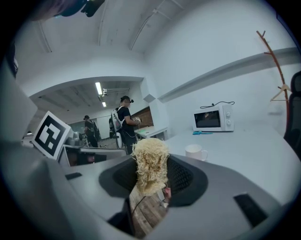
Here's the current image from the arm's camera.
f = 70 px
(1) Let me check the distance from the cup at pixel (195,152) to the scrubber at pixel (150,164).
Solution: 0.29m
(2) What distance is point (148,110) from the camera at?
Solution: 2.51m
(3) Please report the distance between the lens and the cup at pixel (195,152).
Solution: 0.29m
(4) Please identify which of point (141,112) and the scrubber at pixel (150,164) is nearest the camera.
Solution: the scrubber at pixel (150,164)
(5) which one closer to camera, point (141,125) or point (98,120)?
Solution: point (141,125)
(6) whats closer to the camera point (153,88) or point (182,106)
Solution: point (182,106)
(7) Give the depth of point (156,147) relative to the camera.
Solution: 0.10m
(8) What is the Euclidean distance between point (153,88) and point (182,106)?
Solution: 0.85m
